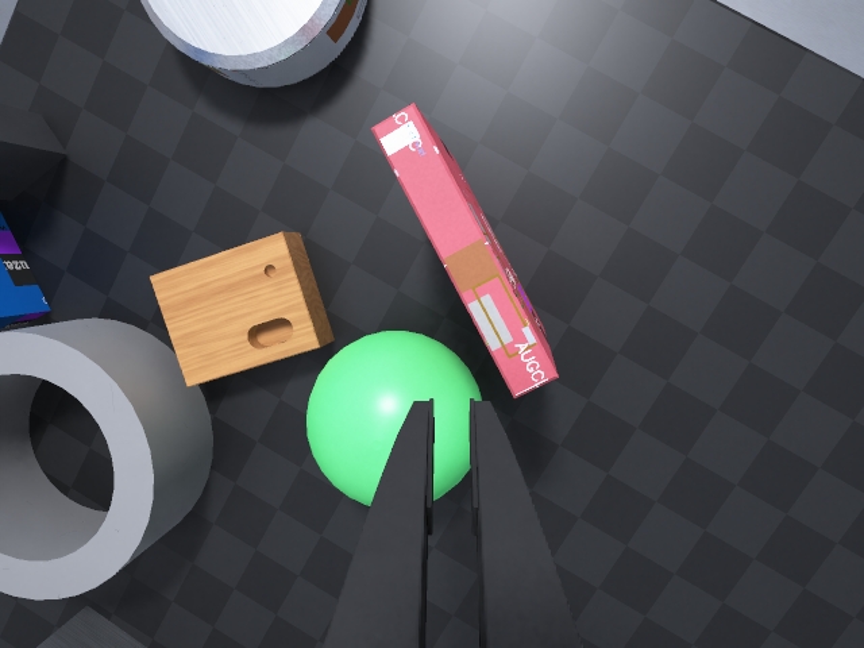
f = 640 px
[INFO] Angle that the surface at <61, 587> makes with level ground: 0 deg
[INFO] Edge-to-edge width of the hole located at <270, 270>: 0.2 inches
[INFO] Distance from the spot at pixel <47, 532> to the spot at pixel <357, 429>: 6.5 inches
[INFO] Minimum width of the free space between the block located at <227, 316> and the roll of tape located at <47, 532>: 0.3 inches
